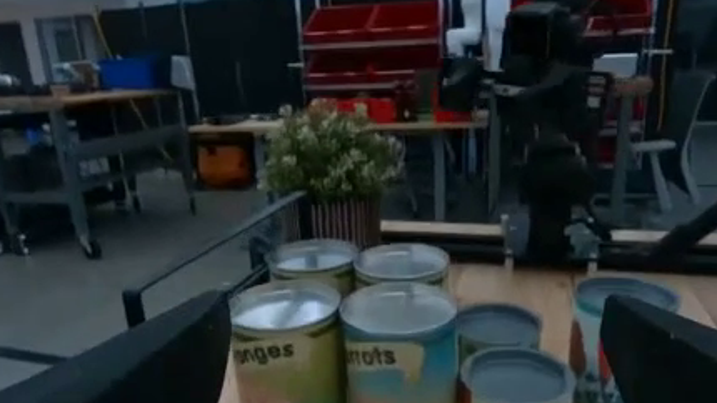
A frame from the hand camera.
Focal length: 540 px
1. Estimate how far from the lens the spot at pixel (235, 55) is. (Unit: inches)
178.1 in
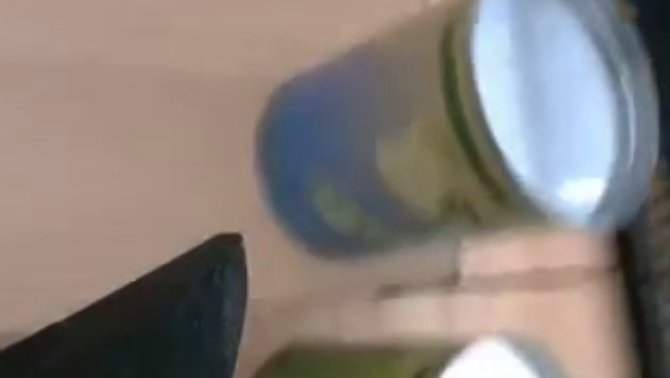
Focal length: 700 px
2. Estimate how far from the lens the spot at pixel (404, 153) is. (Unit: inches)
6.3 in
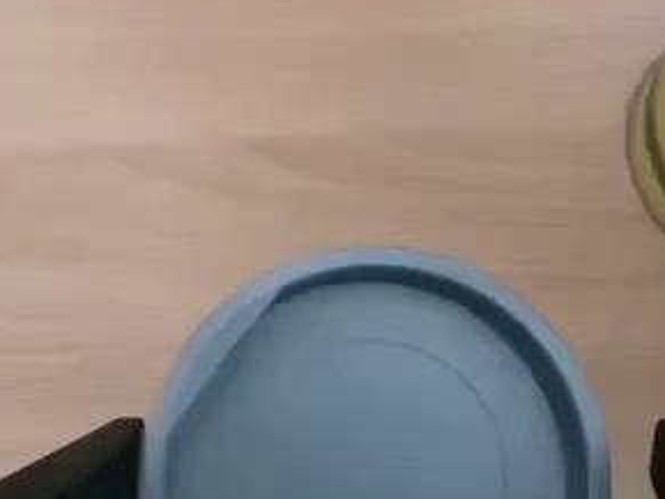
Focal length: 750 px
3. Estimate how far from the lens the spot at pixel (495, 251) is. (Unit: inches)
6.8 in
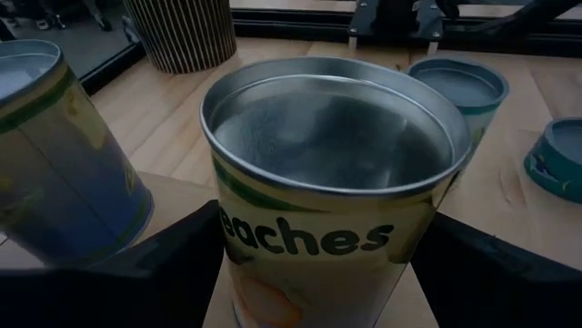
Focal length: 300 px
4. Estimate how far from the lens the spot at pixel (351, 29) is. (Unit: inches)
16.1 in
